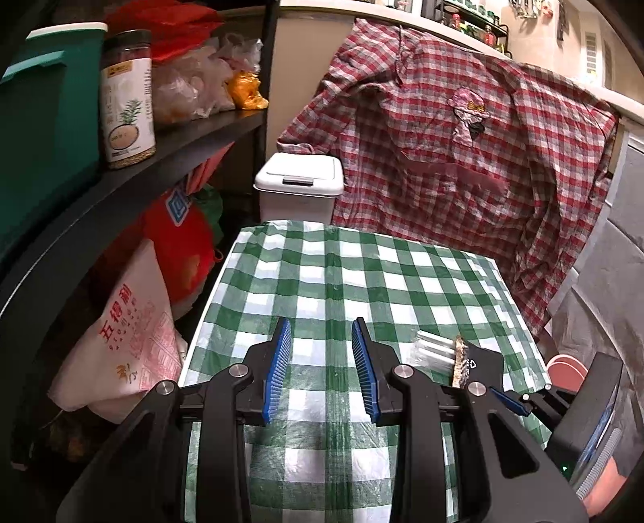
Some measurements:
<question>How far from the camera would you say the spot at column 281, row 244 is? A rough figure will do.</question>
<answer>14 in</answer>
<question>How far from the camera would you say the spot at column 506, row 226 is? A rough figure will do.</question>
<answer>21 in</answer>
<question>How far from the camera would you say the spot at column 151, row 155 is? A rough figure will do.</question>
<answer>8 in</answer>
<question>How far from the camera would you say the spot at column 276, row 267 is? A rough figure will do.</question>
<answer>13 in</answer>
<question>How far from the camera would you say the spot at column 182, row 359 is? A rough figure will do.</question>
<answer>14 in</answer>
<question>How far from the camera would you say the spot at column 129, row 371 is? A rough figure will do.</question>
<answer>8 in</answer>
